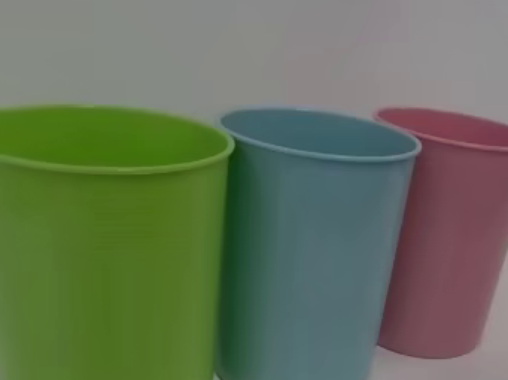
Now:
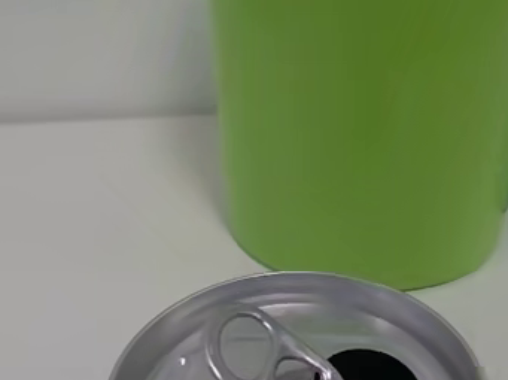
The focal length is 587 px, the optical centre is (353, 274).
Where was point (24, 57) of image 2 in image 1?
out of view
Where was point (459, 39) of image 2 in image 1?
[150, 334]
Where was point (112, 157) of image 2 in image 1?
out of view
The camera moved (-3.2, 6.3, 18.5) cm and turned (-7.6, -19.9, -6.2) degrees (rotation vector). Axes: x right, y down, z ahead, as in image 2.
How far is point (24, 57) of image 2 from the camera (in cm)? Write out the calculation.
In image 1: out of view, so can't triangulate
Depth by eye ≈ 38.7 cm
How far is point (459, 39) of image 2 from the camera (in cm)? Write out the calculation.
In image 1: (150, 334)
Lens distortion: small
With the camera's turn undone = (150, 334) rotated by (7.6, 19.9, 6.2) degrees = (361, 244)
Shift in y = 244 - 39 = 205 px
Pixels from centre = 244 - 274 = -30 px
Depth = (focal length · move down - pixels from centre · move ahead) / shift = (587 · 6.3 - (-30) · 18.5) / 205 = (3698.1 - (-555)) / 205 = 4253.1 / 205 = 20.7 cm
